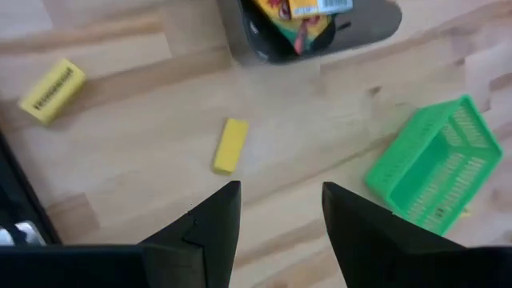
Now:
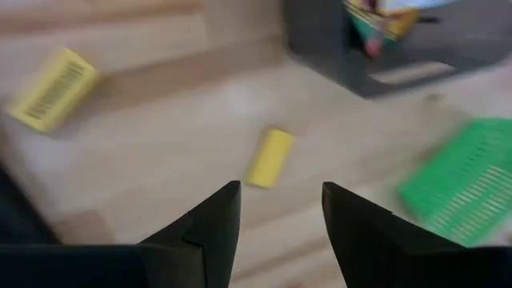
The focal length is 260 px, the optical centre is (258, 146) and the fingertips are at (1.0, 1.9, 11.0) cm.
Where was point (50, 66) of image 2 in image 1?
[52, 72]
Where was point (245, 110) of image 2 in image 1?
[204, 105]
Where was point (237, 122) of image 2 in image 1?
[199, 114]
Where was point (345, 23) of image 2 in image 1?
[270, 29]
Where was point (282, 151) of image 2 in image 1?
[240, 138]
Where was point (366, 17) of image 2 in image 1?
[284, 23]
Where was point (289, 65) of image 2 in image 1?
[235, 67]
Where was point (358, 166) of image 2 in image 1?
[317, 154]
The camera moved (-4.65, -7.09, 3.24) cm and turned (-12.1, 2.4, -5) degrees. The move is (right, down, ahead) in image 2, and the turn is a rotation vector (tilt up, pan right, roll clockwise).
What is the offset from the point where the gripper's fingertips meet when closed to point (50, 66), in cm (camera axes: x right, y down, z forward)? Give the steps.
Same point in image 1: (52, 72)
Lens distortion: small
Corrected for the turn = (52, 72) rotated by (12.1, -2.4, 5) degrees = (22, -18)
Shift in y = -18 - 66 = -84 px
Pixels from centre = -18 - 146 = -164 px
Depth = (focal length * move down - pixels from centre * move ahead) / shift = (260 * (-7.09) - (-164) * 3.24) / (-84) = (-1843.4 - (-531.36)) / (-84) = -1312.04 / (-84) = 15.6 cm
Right of the camera: about -12.6 cm
Down from the camera: about -4.9 cm
From the fingertips = (right, down, depth) - fingertips = (-12.6, -4.9, 15.6) - (1.0, 1.9, 11.0) = (-13.6, -6.8, 4.6) cm
Between the fingers? no
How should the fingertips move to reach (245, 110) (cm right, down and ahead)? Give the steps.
Same point in image 1: (204, 105)
Lens distortion: small
Corrected for the turn = (204, 105) rotated by (12.1, -2.4, 5) degrees = (195, 40)
Shift in y = 40 - 110 = -70 px
Pixels from centre = 40 - 146 = -106 px
Depth = (focal length * move down - pixels from centre * move ahead) / shift = (260 * (-7.09) - (-106) * 3.24) / (-70) = (-1843.4 - (-343.44)) / (-70) = -1499.96 / (-70) = 21.4 cm
Right of the camera = (x - centre x) * depth / focal length = (245 - 258) * 21.4 / 260 = -1.1 cm
Down from the camera = (y - centre y) * depth / focal length = (110 - 146) * 21.4 / 260 = -3.0 cm
From the fingertips = (right, down, depth) - fingertips = (-1.1, -3.0, 21.4) - (1.0, 1.9, 11.0) = (-2.1, -4.9, 10.4) cm
Between the fingers? no
